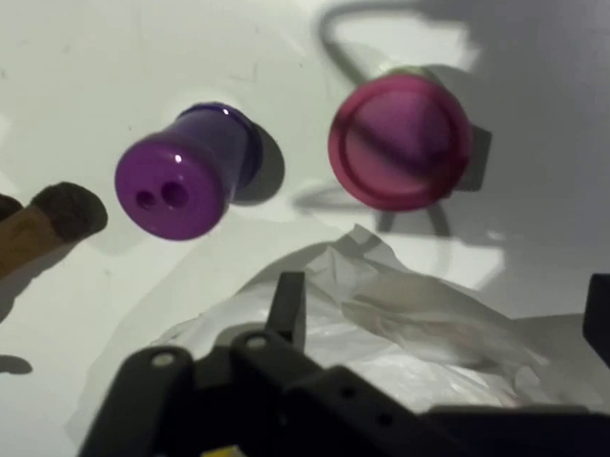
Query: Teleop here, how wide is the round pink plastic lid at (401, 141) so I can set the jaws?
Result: About 5.1 cm across.
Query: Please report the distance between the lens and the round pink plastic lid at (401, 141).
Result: I'd say 18.8 cm.
